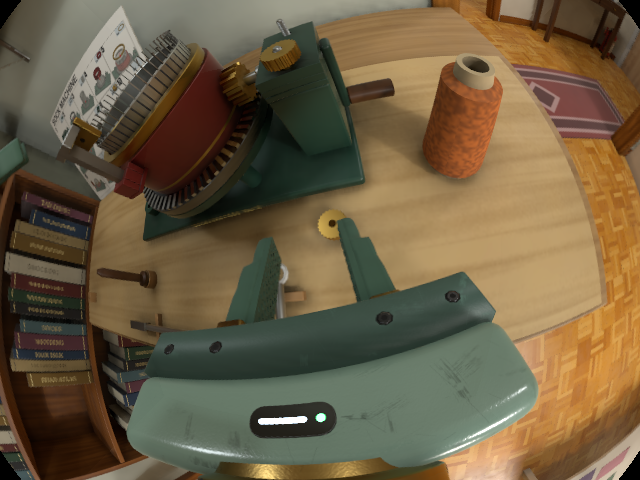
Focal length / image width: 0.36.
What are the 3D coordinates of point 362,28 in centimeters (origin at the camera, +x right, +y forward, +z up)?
(7.2, 27.0, 35.8)

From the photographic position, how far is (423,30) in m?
0.233

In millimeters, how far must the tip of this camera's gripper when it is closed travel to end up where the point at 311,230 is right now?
55

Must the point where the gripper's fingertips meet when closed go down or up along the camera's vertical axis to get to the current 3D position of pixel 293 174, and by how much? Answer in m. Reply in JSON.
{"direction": "up", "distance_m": 0.063}

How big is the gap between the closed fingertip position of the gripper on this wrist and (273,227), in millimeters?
78

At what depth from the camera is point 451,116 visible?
0.373 ft

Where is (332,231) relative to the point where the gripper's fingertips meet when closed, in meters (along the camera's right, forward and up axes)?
(0.018, 0.033, 0.008)

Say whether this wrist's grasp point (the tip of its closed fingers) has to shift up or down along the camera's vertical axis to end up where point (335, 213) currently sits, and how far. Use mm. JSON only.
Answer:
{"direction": "up", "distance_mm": 22}

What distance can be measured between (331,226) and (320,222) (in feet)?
0.039

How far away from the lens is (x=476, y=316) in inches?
1.88

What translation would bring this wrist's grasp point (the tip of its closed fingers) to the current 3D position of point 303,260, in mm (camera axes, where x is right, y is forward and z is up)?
(-7, 51, -17)

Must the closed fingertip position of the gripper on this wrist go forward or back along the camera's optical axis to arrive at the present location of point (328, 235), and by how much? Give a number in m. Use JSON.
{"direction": "forward", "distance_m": 0.033}

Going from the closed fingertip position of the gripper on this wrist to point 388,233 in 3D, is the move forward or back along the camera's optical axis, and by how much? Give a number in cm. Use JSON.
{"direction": "forward", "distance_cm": 3.2}

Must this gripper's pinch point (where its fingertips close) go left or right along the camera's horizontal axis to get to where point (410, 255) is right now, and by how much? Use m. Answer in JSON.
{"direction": "right", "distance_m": 0.081}

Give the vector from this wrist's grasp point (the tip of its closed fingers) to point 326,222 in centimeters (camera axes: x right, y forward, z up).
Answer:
(1.3, 3.6, 1.5)

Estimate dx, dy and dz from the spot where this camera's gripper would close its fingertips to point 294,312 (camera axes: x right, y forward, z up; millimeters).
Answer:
(-14, 43, -63)

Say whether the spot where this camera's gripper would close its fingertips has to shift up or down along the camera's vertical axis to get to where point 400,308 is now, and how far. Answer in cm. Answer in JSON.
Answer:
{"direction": "down", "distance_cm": 1.8}

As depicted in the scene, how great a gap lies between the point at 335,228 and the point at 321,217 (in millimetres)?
16

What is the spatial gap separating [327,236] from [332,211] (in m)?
0.021

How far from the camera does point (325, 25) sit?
0.301 metres
